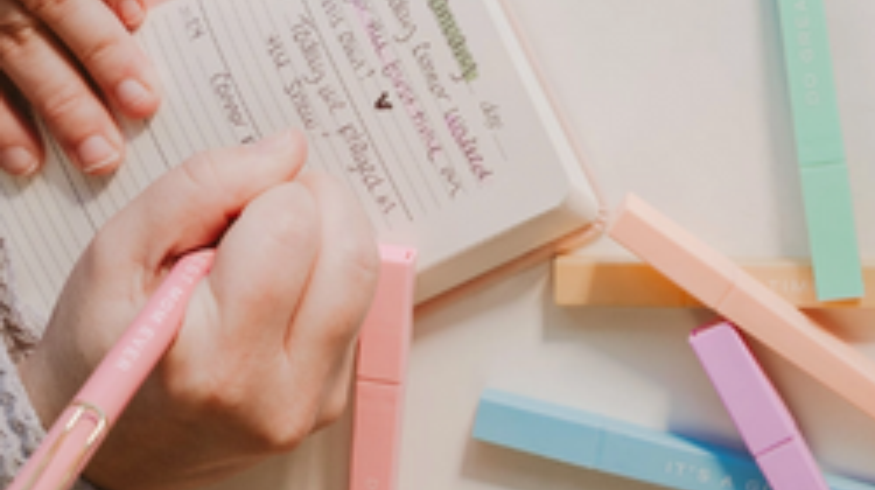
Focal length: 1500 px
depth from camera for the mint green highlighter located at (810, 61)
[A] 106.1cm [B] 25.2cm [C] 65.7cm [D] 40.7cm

[D]

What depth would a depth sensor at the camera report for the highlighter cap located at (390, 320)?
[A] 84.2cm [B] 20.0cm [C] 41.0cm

[C]

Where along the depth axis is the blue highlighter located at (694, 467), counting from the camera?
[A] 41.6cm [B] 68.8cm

[A]

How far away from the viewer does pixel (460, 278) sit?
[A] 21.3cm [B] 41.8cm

[B]

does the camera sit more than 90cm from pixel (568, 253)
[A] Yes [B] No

[B]

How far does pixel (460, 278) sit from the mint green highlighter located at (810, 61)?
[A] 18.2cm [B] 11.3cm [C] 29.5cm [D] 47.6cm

[B]

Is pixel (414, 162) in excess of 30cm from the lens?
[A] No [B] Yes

[B]

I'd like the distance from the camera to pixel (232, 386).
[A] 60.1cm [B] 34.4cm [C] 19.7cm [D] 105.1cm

[B]

